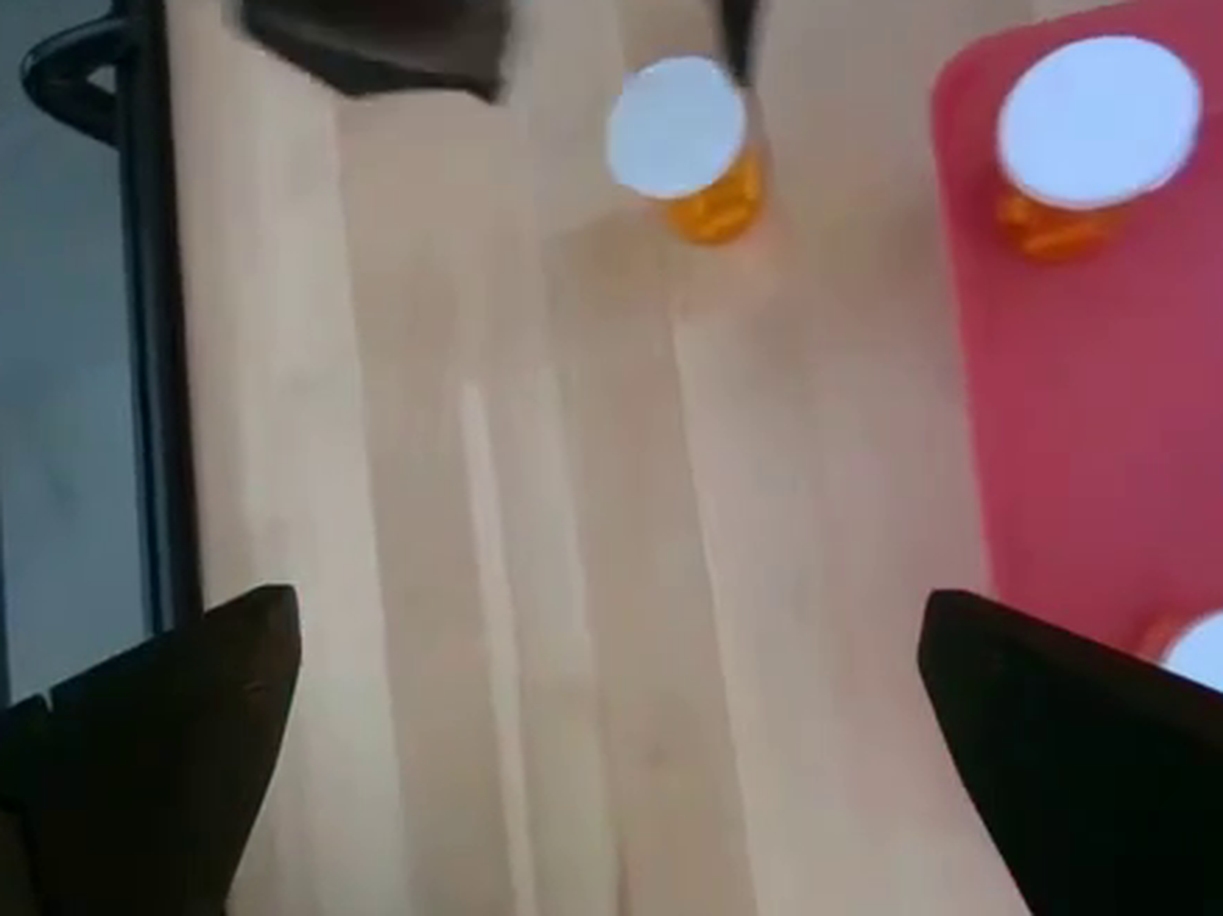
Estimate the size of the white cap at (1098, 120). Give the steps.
Physical span ≈ 4.7 cm
Edges: (1098, 37), (1098, 208)
Span in pixels = 208 - 37 = 171 px
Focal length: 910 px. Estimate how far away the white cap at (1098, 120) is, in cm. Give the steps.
Depth = focal length · physical span / span in pixels = 910 · 4.7 / 171 = 25.0 cm
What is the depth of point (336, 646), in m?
0.401
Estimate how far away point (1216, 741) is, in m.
0.066
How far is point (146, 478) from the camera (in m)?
0.434
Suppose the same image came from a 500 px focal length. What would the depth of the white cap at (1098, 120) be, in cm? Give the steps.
Depth = focal length · physical span / span in pixels = 500 · 4.7 / 171 = 13.7 cm
